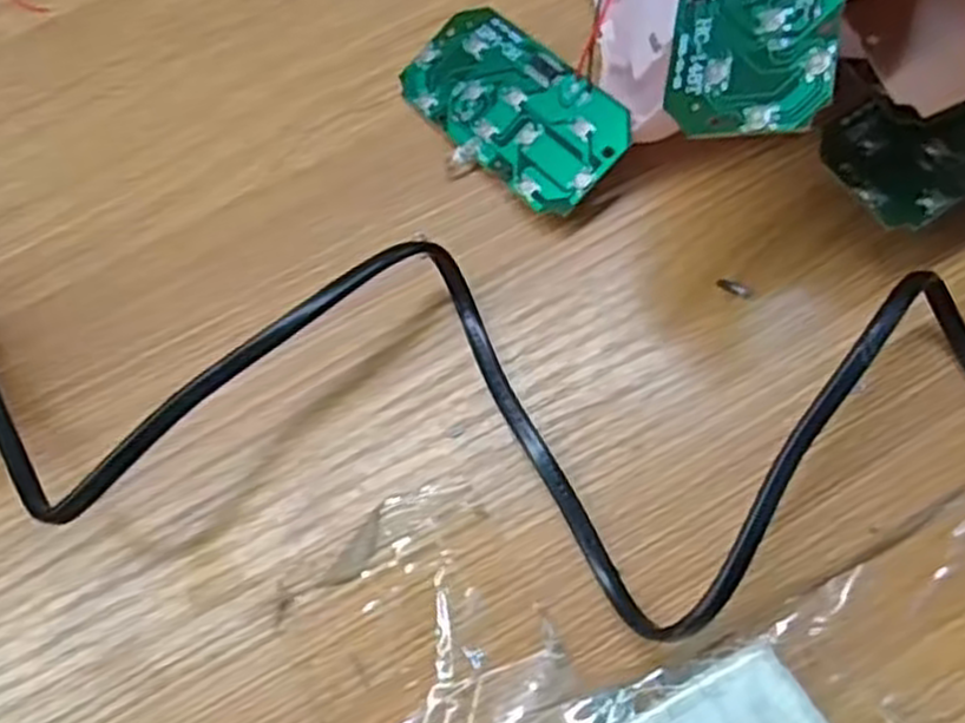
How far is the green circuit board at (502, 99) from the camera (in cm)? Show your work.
Opposite edges: (425, 46), (602, 179)
Real size ≈ 6.4 cm
Size in the image = √((602 − 425)² + (179 − 46)²) = 221 px
Focal length ≈ 910 px
Depth = focal length × real size / size in the image = 910 × 6.4 / 221 = 26.4 cm
